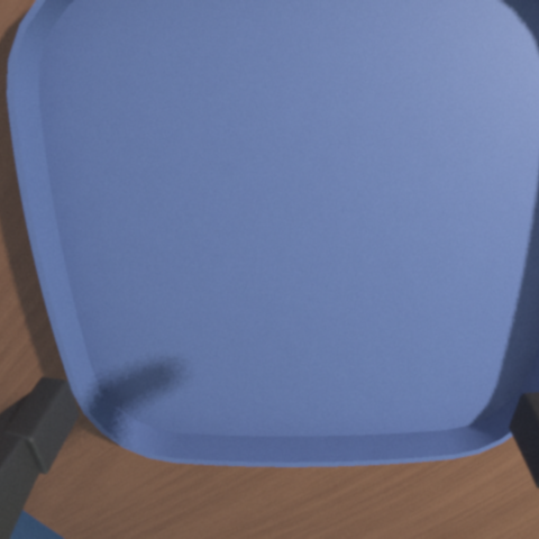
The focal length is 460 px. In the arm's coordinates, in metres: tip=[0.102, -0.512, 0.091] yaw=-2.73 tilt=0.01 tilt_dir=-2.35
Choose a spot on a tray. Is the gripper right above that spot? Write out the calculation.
Tray: at (310, 217)
Going straight down, the gripper lands at: (296, 260)
Error right in the picture ≈ 0.004 m
Error up in the picture ≈ 0.018 m
Picture right, in the arm's axes = (cos(yaw), sin(yaw)) = (cos(-2.73), sin(-2.73)) = (-0.916, -0.400)
Picture up, in the arm's axes = (-sin(yaw), cos(yaw)) = (0.400, -0.916)
Move = error right * picture right + error up * picture up = 0.004 * (-0.916, -0.400) + 0.018 * (0.400, -0.916) = (0.004, -0.018) m
Target = tip + move = (0.102, -0.512) + (0.004, -0.018) = (0.106, -0.530) m
Length of the move = sqrt(0.004^2 + (-0.018)^2) = 0.018 m
Lined up (within 0.02 m)? 0.018 < 0.02, so yes
